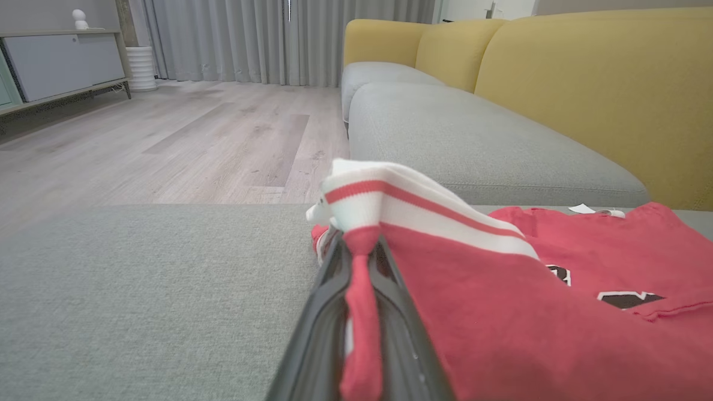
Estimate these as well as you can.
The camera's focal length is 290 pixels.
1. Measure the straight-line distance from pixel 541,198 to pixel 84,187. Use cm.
146.4 centimeters
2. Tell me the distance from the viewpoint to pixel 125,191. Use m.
1.065 meters
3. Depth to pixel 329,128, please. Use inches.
77.0 inches
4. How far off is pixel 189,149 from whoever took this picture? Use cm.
148.2 centimeters
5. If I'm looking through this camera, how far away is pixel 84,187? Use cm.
107.6 centimeters
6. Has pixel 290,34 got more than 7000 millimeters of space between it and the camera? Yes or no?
no
